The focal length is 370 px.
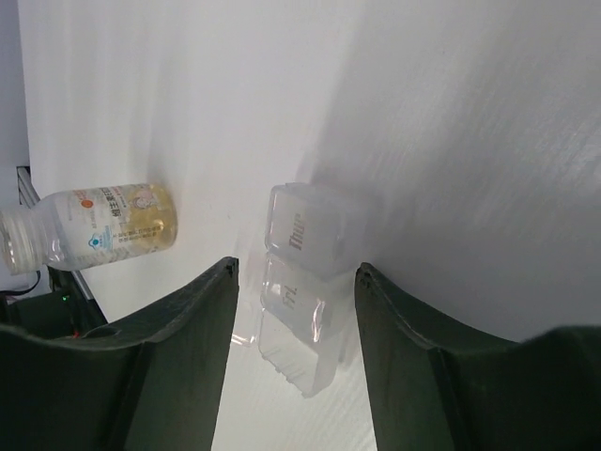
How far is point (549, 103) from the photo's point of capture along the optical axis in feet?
0.316

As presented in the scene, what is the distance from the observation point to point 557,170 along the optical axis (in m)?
0.098

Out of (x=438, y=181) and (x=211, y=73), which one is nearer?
(x=438, y=181)

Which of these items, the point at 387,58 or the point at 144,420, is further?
the point at 387,58

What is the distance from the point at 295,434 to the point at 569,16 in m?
0.213

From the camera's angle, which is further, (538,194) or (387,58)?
(387,58)

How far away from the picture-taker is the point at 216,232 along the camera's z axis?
222 millimetres

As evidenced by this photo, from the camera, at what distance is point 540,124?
9.9 centimetres

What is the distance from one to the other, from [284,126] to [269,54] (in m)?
0.033

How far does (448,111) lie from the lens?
115 millimetres

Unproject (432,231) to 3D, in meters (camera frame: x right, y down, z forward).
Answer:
(0.045, 0.002, 0.126)

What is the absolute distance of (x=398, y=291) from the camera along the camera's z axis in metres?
0.107

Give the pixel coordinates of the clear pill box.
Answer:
[302, 282]

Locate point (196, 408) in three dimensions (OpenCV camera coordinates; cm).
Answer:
(-2.8, 4.9, 9.8)

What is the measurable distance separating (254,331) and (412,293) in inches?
4.28

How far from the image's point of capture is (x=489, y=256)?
114mm

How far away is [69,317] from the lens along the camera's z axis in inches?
18.09
